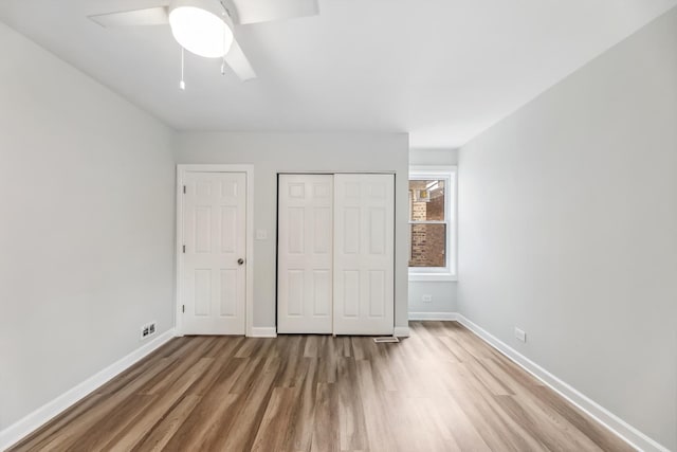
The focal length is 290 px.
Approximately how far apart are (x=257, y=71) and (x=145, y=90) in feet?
3.68

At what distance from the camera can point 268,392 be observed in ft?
7.68

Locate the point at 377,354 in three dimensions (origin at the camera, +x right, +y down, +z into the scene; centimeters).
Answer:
(41, 135, 311)

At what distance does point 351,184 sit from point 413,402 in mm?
2368

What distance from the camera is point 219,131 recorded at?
11.9 ft

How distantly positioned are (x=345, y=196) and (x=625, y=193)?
2.49 metres

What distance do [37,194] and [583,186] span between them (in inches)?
150

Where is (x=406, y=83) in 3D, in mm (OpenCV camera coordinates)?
(552, -1156, 2385)

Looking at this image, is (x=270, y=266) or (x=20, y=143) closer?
(x=20, y=143)

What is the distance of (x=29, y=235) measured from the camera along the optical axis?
190 centimetres

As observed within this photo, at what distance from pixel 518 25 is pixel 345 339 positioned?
326cm

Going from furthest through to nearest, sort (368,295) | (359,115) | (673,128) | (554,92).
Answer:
(368,295)
(359,115)
(554,92)
(673,128)

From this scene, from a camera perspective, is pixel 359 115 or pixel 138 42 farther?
pixel 359 115

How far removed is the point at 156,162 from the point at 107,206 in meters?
0.85

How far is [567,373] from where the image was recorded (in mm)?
2291

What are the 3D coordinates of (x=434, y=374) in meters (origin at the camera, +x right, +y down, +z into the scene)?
(0.87, 1.34, 2.67)

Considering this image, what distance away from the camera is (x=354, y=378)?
101 inches

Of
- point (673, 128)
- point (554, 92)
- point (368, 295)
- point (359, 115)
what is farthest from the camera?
point (368, 295)

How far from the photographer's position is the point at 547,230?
253 centimetres

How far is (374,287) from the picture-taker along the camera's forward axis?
144 inches

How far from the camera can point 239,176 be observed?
3.62 m

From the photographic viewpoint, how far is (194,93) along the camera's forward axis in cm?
260
